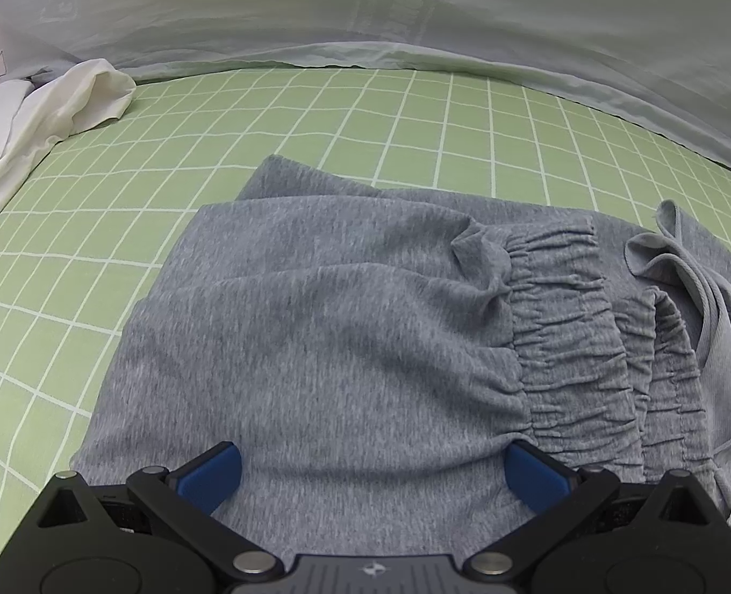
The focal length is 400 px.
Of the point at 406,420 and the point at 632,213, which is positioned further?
the point at 632,213

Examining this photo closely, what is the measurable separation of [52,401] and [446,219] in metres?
0.23

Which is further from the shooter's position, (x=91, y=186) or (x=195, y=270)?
(x=91, y=186)

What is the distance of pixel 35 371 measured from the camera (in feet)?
0.57

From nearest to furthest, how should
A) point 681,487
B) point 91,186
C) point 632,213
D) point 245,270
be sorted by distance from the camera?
point 681,487
point 245,270
point 632,213
point 91,186

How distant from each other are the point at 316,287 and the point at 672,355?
0.15m

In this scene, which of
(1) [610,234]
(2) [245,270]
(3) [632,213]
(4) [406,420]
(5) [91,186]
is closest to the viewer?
(4) [406,420]

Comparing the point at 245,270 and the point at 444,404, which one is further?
the point at 245,270

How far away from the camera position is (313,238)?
0.603 ft

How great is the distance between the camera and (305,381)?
0.15 meters

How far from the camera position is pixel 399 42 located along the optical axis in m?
0.40

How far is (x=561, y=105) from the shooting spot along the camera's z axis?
35.7 centimetres

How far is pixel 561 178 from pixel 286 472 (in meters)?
0.27

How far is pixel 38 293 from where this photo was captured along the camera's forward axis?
0.688 feet

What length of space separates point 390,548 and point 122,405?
116 mm

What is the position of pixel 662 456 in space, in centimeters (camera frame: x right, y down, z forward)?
(11.7, 5.8, 11.6)

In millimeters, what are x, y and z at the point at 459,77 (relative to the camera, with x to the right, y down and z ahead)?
(98, -242, 380)

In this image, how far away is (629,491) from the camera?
74 mm

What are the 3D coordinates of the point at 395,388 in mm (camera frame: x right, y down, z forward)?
(11, 34, 145)

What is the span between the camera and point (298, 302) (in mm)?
154

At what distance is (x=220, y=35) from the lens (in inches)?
15.65

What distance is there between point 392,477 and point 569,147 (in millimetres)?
310

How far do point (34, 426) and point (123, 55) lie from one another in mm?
505
